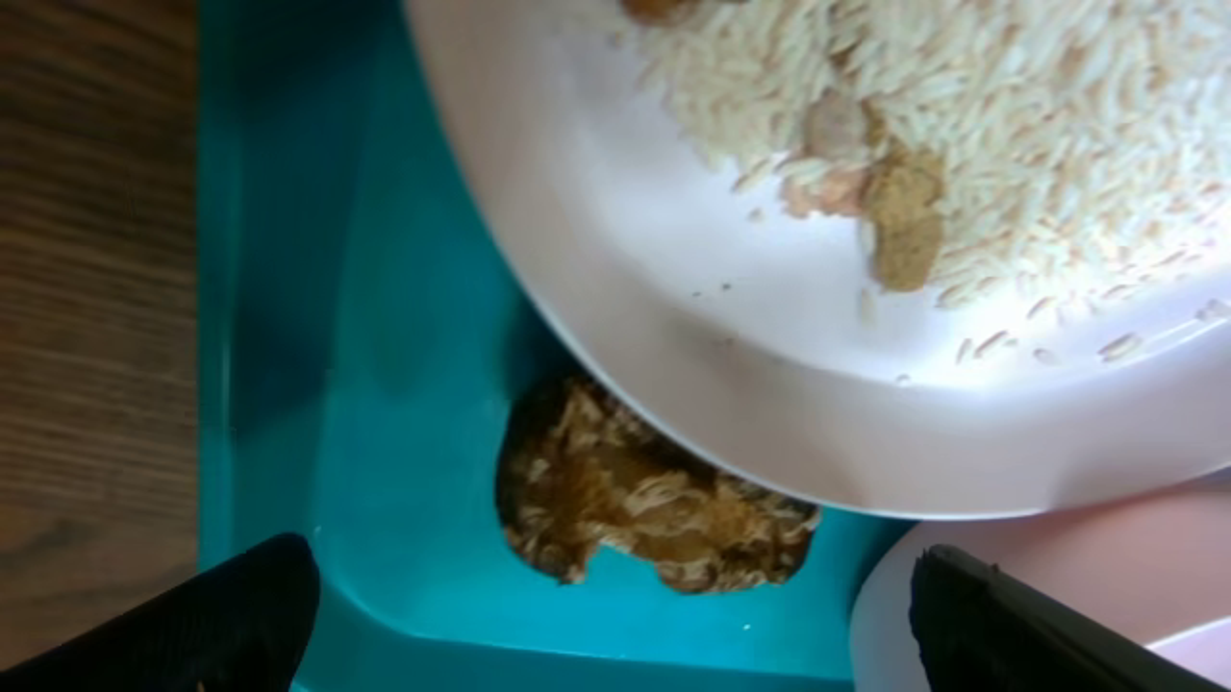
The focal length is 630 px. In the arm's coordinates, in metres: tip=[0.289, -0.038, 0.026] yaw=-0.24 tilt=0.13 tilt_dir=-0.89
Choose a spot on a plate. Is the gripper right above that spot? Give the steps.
Plate: pixel (703, 304)
Where the gripper would land: (605, 517)
Error right in the image ~ 0.018 m
Error up in the image ~ 0.032 m
Image right, in the arm's axes = (cos(yaw), sin(yaw)) = (cos(-0.24), sin(-0.24)) = (0.971, -0.238)
Image up, in the arm's axes = (-sin(yaw), cos(yaw)) = (0.238, 0.971)
Move = error right * image right + error up * image up = 0.018 * (0.971, -0.238) + 0.032 * (0.238, 0.971) = (0.025, 0.027) m
Target = tip + move = (0.289, -0.038) + (0.025, 0.027) = (0.314, -0.011) m
Distance to move = sqrt(0.025**2 + 0.027**2) = 0.037 m
Lined up (within 0.02 m)? 0.037 >= 0.02, so no
